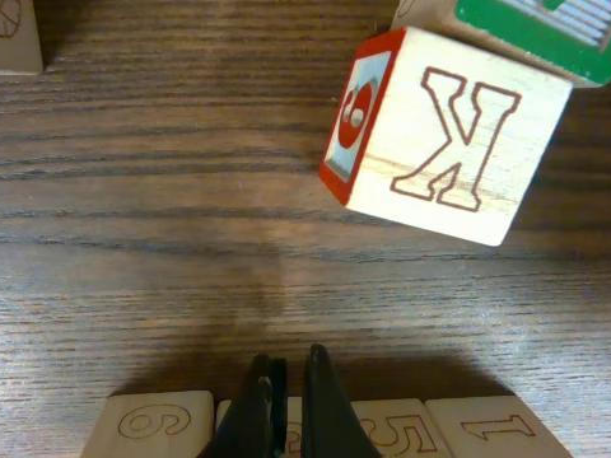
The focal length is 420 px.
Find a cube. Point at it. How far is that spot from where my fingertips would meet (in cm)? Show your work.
Where the fingertips would meet: pixel (275, 375), depth ≈ 9.5 cm
Cube: pixel (449, 110), depth ≈ 6.5 cm
Forward = object depth - fingertip depth = 6.5 - 9.5 = -3.0 cm
Right of the fingertips ≈ 2.8 cm
Down from the fingertips ≈ -5.3 cm
Total distance = sqrt(forward^2 + right^2 + down^2) = sqrt((-3.0)^2 + 2.8^2 + (-5.3)^2) = 6.7 cm
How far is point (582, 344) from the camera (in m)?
0.119
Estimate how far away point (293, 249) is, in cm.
10.4
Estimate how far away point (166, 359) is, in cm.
11.2
